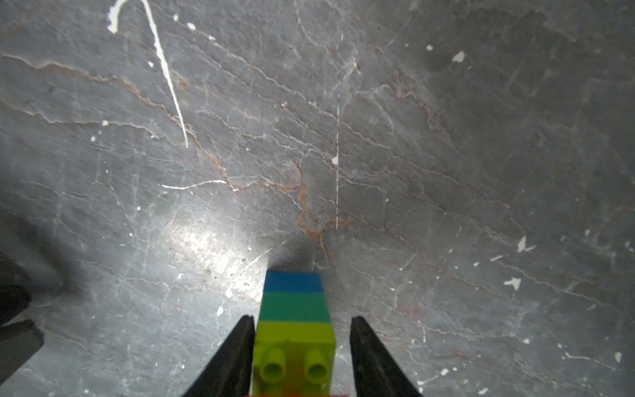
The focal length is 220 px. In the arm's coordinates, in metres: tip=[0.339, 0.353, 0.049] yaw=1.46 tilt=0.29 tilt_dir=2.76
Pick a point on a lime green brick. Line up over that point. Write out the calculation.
Lime green brick: pixel (295, 335)
Where the gripper would land: (308, 325)
Offset right in the picture ≈ -0.005 m
Offset up in the picture ≈ 0.003 m
Picture right, in the arm's axes = (cos(yaw), sin(yaw)) = (cos(1.46), sin(1.46)) = (0.111, 0.994)
Picture up, in the arm's axes = (-sin(yaw), cos(yaw)) = (-0.994, 0.111)
Move = offset right * picture right + offset up * picture up = -0.005 * (0.111, 0.994) + 0.003 * (-0.994, 0.111) = (-0.004, -0.005) m
Goal = tip + move = (0.339, 0.353) + (-0.004, -0.005) = (0.335, 0.348) m
Length of the move = sqrt((-0.004)^2 + (-0.005)^2) = 0.006 m
Lined up to begin with (within 0.02 m)? 0.006 < 0.02, so yes
